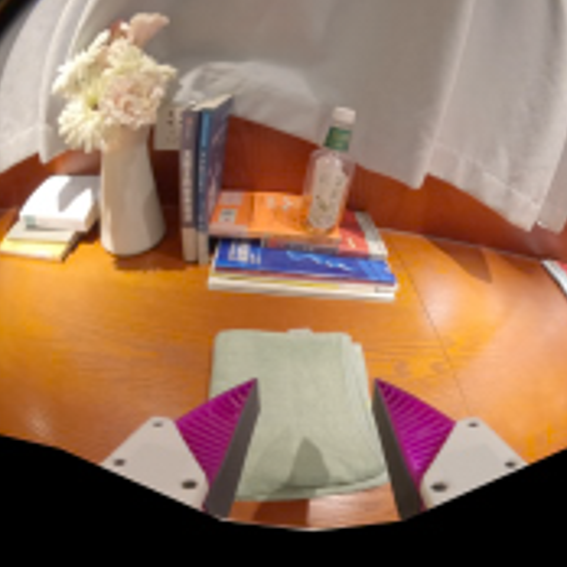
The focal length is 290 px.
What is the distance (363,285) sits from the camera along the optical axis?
43.4 centimetres

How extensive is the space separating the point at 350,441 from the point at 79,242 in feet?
1.821

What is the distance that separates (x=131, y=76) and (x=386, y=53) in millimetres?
369

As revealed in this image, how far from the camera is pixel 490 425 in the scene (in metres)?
0.275

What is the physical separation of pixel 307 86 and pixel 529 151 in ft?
1.428

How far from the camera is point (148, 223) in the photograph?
43.0 centimetres

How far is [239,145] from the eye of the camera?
0.488 m

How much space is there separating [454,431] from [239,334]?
26.6 cm

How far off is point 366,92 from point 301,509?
562 millimetres

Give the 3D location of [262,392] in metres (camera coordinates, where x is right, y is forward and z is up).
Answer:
(-0.025, 0.291, -0.117)

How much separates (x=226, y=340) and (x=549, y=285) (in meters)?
0.892

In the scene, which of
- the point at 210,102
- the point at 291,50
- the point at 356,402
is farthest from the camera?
the point at 291,50

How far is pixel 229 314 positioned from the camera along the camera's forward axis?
14.98 inches

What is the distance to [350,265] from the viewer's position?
45.5cm

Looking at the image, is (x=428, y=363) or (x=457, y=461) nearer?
(x=457, y=461)

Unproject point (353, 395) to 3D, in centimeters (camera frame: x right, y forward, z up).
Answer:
(7.6, 29.7, -12.7)

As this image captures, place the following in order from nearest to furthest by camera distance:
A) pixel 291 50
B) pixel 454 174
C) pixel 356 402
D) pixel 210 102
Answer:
pixel 356 402
pixel 210 102
pixel 291 50
pixel 454 174

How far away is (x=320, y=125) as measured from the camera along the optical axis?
443 mm

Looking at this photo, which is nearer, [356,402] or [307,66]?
[356,402]

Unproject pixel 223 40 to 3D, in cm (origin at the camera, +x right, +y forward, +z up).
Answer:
(-12.2, 35.1, 42.0)

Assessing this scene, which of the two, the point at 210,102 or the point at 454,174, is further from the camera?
the point at 454,174

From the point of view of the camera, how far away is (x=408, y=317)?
1.365ft

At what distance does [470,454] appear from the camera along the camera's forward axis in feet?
0.222
